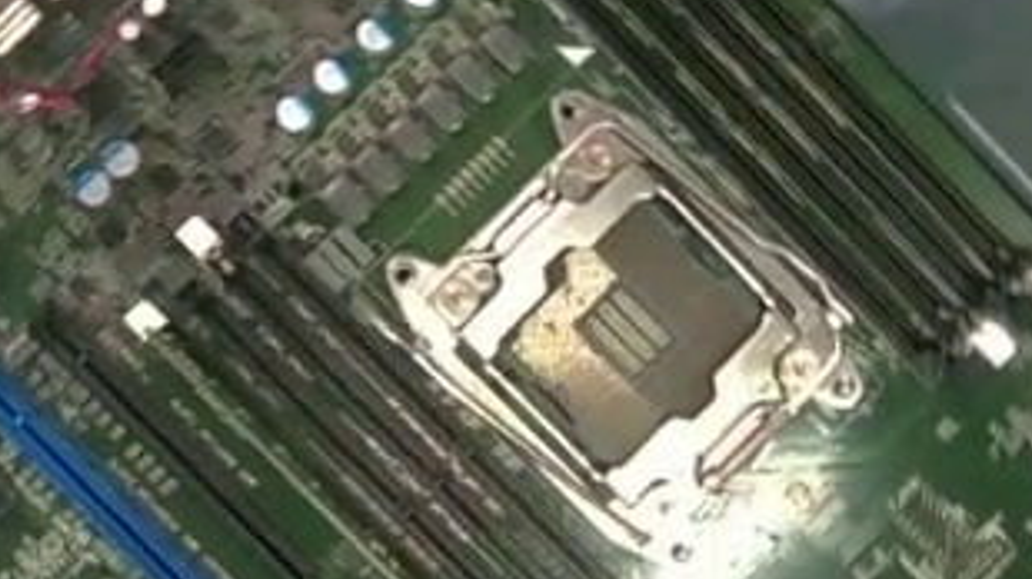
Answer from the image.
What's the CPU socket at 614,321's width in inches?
Around 3.4 inches

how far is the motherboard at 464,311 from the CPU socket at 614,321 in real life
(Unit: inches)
Around 1.5 inches

